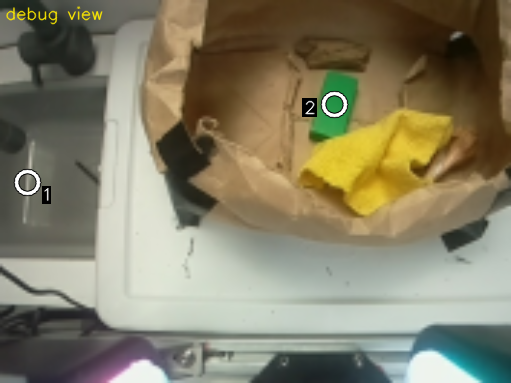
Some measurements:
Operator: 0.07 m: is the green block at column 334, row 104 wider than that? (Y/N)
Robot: N
